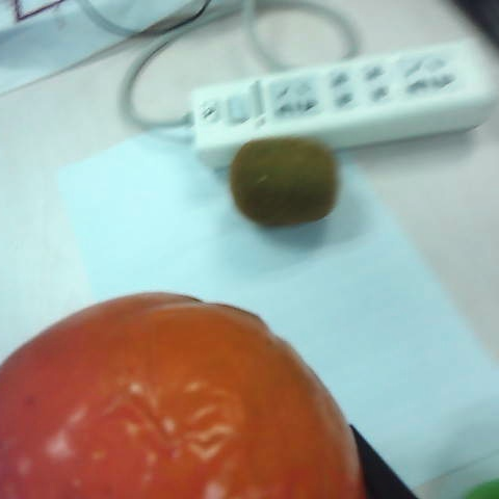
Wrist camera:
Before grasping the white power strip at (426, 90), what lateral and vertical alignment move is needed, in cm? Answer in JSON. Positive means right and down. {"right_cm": 14.2, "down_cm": -0.7}
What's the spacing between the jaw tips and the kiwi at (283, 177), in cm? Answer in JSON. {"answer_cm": 21.2}
